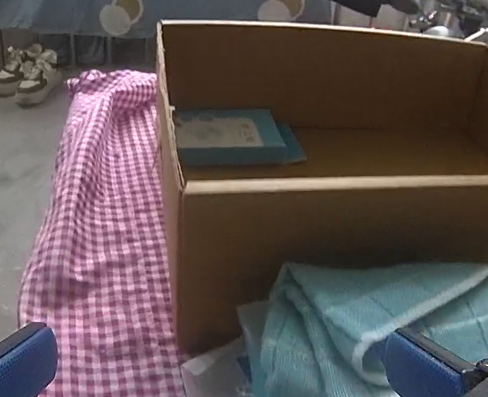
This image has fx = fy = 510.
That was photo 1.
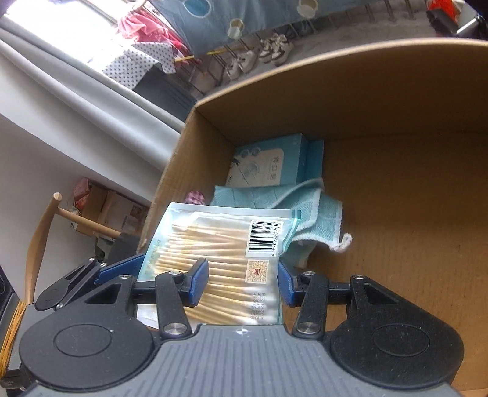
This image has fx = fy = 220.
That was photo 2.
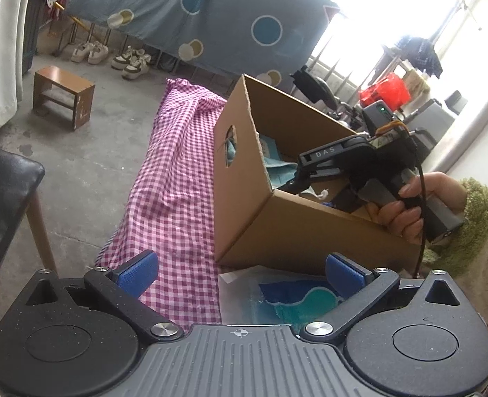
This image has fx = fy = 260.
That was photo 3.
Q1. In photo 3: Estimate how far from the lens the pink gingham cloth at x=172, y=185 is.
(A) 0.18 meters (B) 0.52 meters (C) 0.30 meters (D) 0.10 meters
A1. (C) 0.30 meters

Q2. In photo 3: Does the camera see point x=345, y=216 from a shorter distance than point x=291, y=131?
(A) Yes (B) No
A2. (A) Yes

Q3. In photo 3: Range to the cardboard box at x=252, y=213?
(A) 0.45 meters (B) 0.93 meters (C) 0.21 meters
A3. (C) 0.21 meters

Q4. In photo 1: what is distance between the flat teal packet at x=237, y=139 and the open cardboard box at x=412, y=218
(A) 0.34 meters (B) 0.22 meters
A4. (B) 0.22 meters

